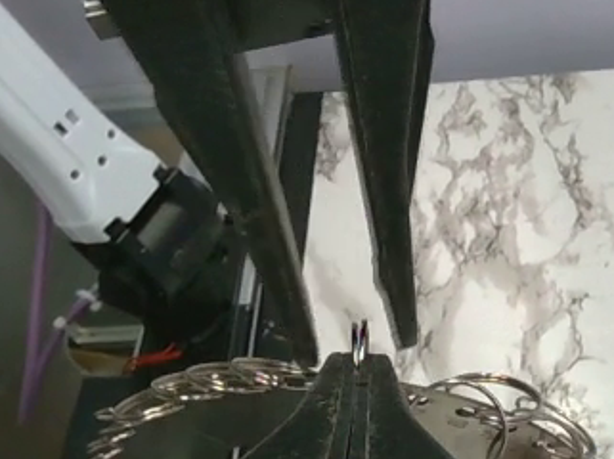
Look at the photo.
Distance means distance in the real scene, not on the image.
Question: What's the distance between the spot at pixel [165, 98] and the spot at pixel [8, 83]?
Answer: 336 mm

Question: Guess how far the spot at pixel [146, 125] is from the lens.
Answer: 777 mm

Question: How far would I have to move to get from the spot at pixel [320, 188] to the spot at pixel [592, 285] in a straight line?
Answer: 249 mm

